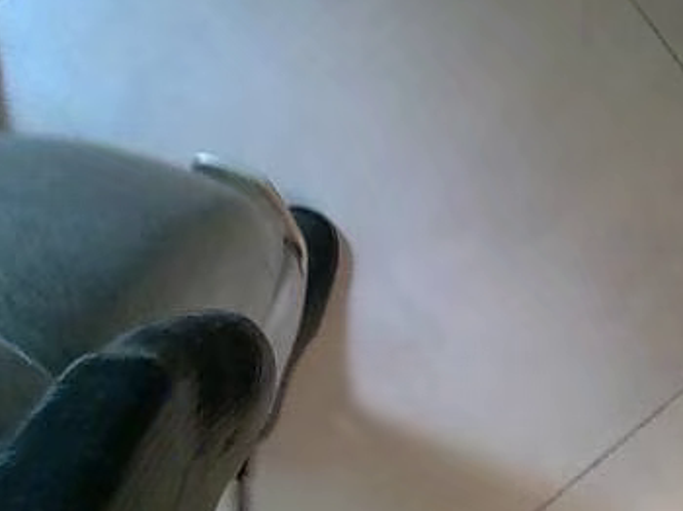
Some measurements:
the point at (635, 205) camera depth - 59 centimeters
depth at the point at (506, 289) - 61 centimeters
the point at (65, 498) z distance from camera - 6 centimeters
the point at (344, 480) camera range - 63 centimeters
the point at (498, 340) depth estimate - 61 centimeters
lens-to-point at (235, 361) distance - 10 centimeters
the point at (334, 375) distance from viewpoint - 62 centimeters
